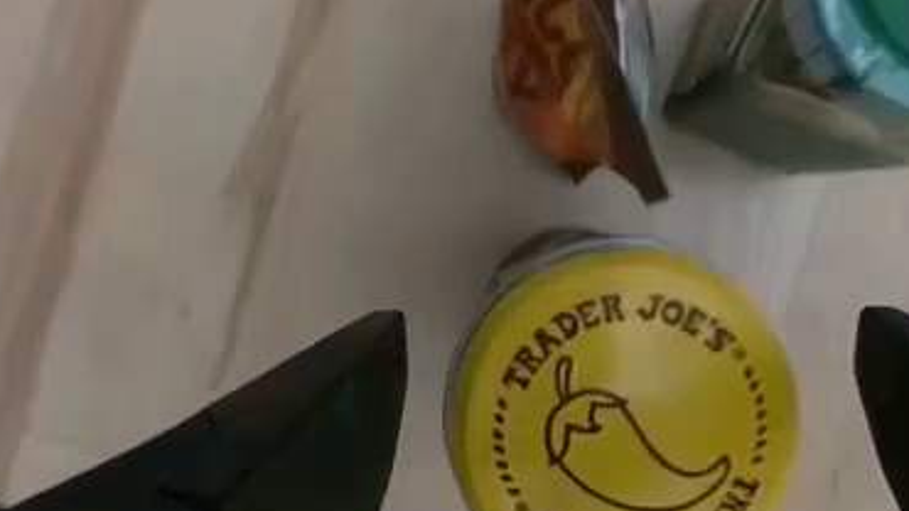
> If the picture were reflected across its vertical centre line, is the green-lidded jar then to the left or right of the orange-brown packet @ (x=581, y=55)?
Left
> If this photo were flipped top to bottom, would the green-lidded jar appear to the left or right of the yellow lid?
Right
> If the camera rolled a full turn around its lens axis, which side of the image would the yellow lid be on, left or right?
Right
